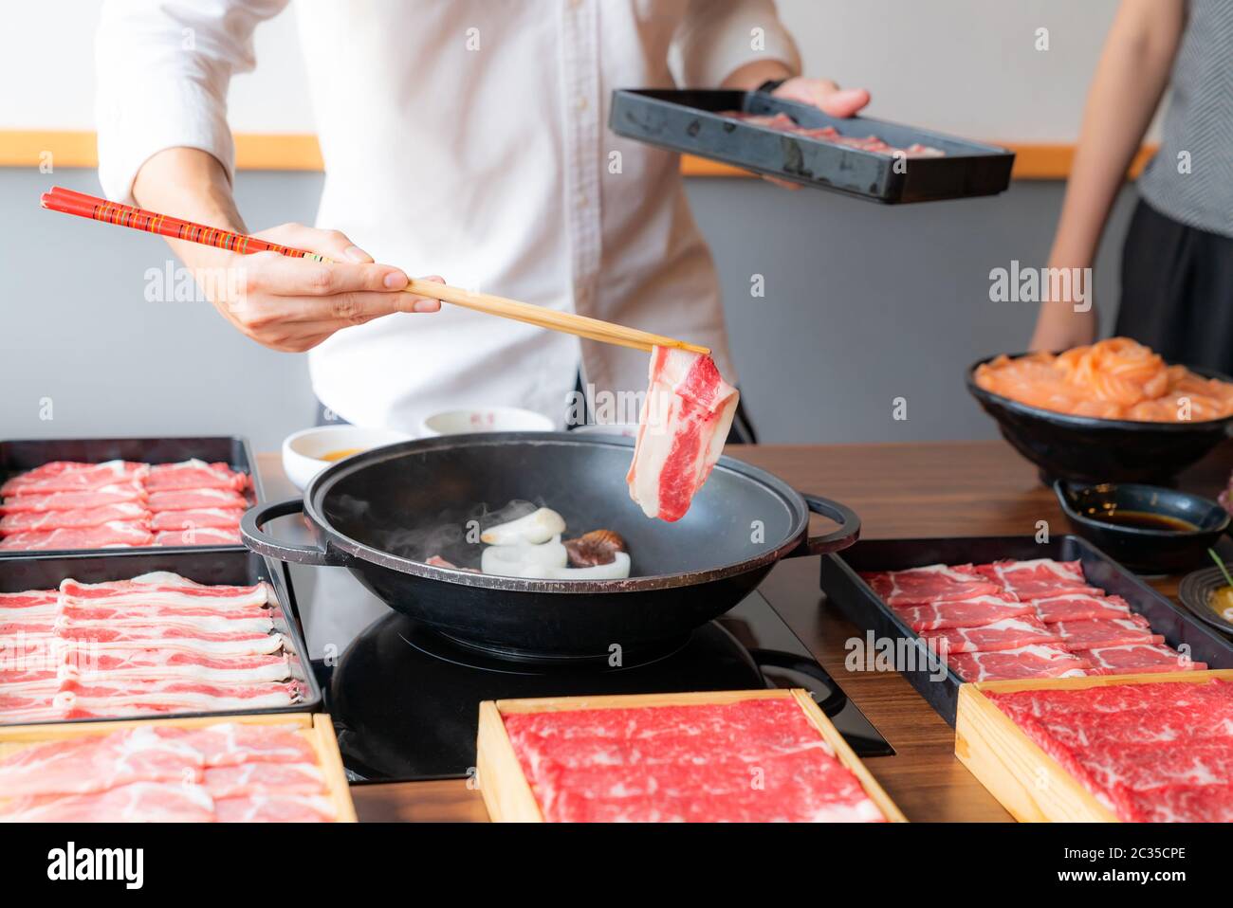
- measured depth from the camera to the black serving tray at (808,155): 128.3cm.
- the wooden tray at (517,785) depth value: 85.8cm.
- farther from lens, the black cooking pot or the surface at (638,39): The surface at (638,39).
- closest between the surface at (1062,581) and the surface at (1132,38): The surface at (1062,581).
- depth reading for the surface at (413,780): 91.4cm.
